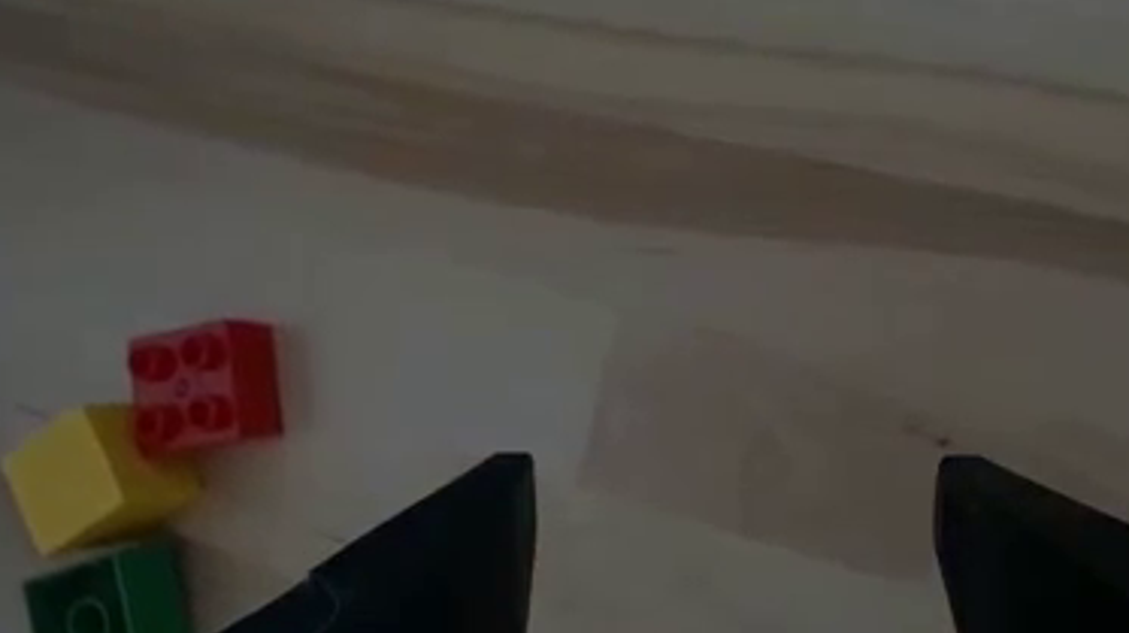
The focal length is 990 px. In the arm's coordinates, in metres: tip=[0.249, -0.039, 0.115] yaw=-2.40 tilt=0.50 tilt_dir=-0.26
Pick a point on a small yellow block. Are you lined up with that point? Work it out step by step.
Small yellow block: at (92, 489)
Going straight down, the gripper lands at: (849, 429)
Offset right in the image ≈ -0.187 m
Offset up in the image ≈ -0.017 m
Image right, in the arm's axes = (cos(yaw), sin(yaw)) = (cos(-2.40), sin(-2.40)) = (-0.737, -0.675)
Image up, in the arm's axes = (-sin(yaw), cos(yaw)) = (0.675, -0.737)
Move = offset right × image right + offset up × image up = -0.187 × (-0.737, -0.675) + (-0.017) × (0.675, -0.737) = (0.126, 0.139) m
Target = tip + move = (0.249, -0.039) + (0.126, 0.139) = (0.375, 0.100) m
Length of the move = √(0.126² + 0.139²) = 0.188 m
Lined up (within 0.02 m)? 0.188 ≥ 0.02, so no
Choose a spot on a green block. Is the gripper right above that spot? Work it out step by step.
Green block: at (107, 604)
Going straight down, the gripper lands at: (849, 429)
Offset right in the image ≈ -0.189 m
Offset up in the image ≈ -0.048 m
Image right, in the arm's axes = (cos(yaw), sin(yaw)) = (cos(-2.40), sin(-2.40)) = (-0.737, -0.675)
Image up, in the arm's axes = (-sin(yaw), cos(yaw)) = (0.675, -0.737)
Move = offset right × image right + offset up × image up = -0.189 × (-0.737, -0.675) + (-0.048) × (0.675, -0.737) = (0.107, 0.163) m
Target = tip + move = (0.249, -0.039) + (0.107, 0.163) = (0.356, 0.124) m
Length of the move = √(0.107² + 0.163²) = 0.195 m
Lined up (within 0.02 m)? 0.195 ≥ 0.02, so no
